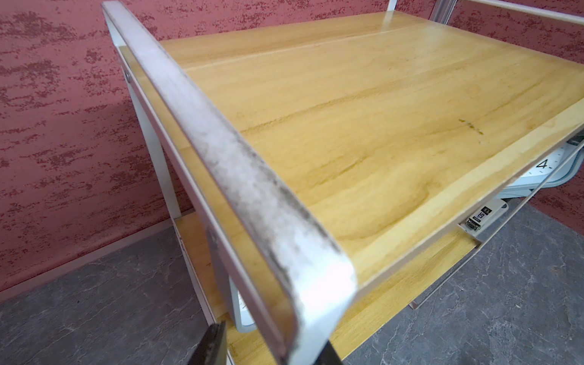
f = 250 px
As for the point at (42, 178) and the point at (315, 206), the farther away is the point at (42, 178).
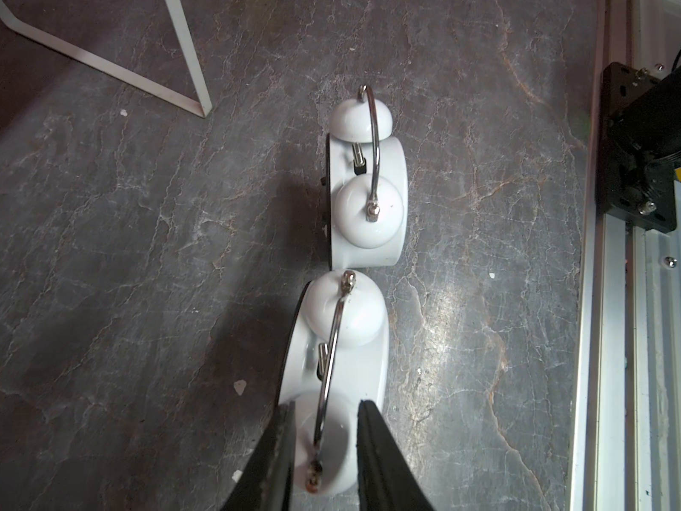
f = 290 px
As for the point at (625, 67) and the point at (448, 150), the farther away is the point at (625, 67).
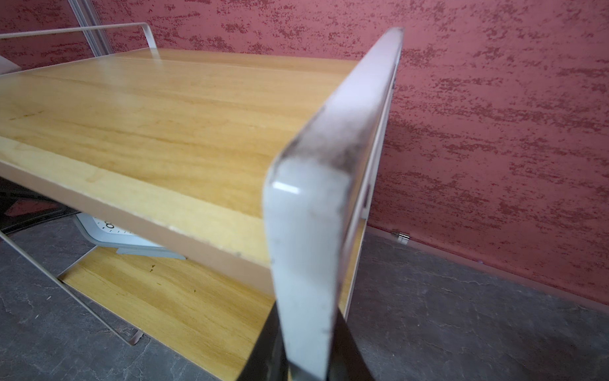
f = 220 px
As for the point at (97, 349) and the point at (473, 257), the farther away is the point at (473, 257).
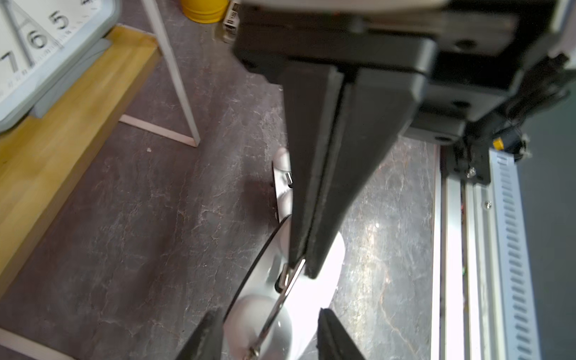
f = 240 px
As for the point at (149, 328) and the point at (492, 303), the farther away is the point at (492, 303).
